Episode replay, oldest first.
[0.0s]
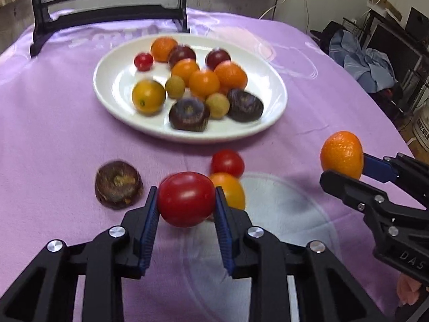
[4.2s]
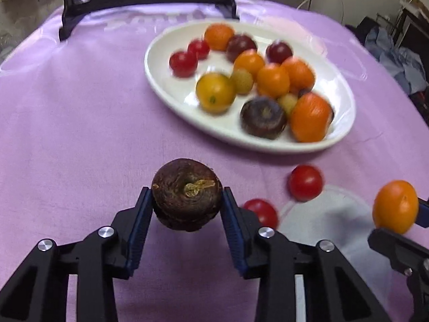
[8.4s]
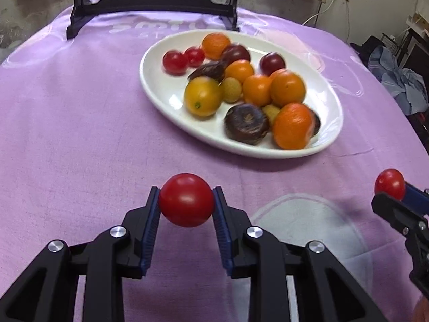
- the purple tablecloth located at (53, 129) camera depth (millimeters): 187
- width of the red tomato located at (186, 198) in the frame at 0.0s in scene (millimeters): 31
